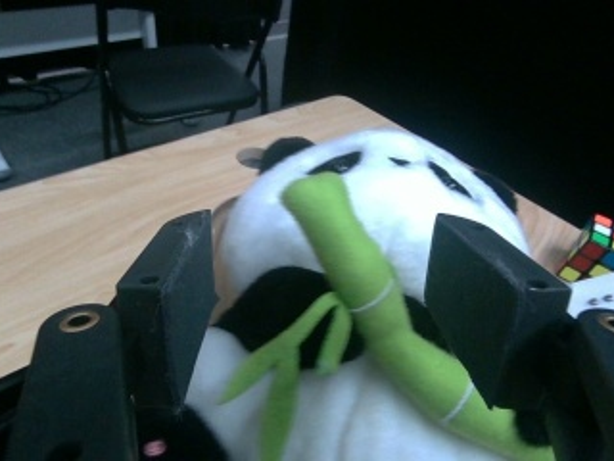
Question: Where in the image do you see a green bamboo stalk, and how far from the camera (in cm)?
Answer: x=357, y=279, 12.0 centimeters

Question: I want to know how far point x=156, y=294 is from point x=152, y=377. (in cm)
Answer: Roughly 1.6 centimeters.

